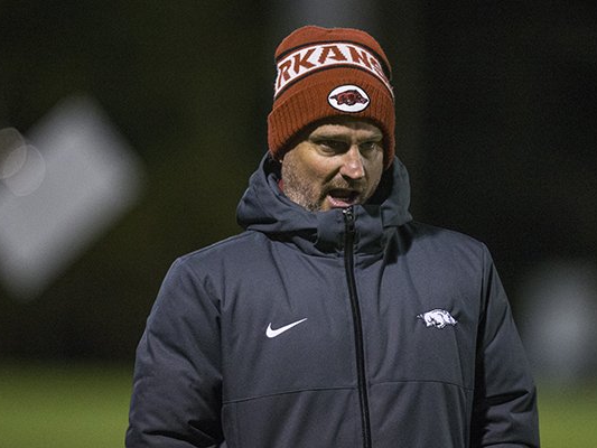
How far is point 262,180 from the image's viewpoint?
7.78 metres

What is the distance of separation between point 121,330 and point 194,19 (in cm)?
496

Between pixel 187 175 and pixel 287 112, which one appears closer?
pixel 287 112

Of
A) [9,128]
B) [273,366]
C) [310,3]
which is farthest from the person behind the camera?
[9,128]

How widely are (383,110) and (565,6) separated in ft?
109

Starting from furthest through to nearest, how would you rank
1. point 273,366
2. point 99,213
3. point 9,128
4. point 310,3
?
point 9,128 → point 99,213 → point 310,3 → point 273,366

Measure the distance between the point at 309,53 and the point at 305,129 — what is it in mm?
287

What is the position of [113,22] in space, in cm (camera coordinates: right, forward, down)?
(-256, 4555, -279)

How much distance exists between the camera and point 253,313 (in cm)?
738

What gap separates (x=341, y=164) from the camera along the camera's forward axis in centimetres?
749

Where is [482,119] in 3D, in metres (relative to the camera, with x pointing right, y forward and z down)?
(2.44, 43.73, -1.39)

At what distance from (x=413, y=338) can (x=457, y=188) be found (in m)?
35.4

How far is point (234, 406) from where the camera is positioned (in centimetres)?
739

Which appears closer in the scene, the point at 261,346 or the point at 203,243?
the point at 261,346

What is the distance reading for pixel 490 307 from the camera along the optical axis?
25.2 feet

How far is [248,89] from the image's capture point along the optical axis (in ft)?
149

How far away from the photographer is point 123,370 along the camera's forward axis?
3562cm

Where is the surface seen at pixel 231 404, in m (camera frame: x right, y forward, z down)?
(-0.15, 7.40, 0.41)

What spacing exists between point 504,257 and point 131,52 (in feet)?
22.3

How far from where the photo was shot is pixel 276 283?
7457 mm

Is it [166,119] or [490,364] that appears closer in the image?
[490,364]

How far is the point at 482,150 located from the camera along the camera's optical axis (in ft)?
144

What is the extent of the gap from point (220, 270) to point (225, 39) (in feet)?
123
